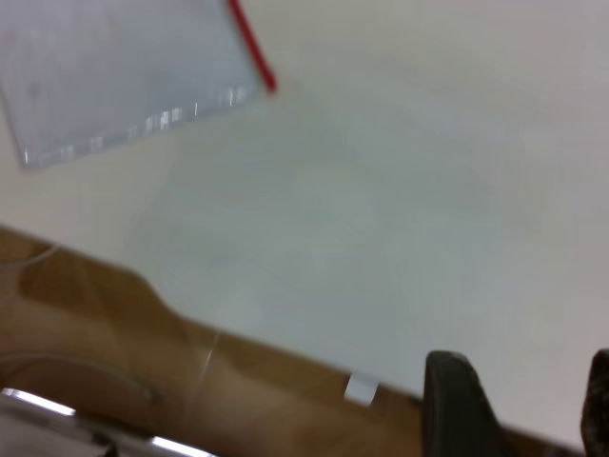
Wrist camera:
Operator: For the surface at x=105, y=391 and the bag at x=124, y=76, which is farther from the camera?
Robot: surface at x=105, y=391
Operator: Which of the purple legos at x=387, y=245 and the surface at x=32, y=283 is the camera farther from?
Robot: Can't see any purple legos
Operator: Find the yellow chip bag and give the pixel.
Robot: No yellow chip bag in this image
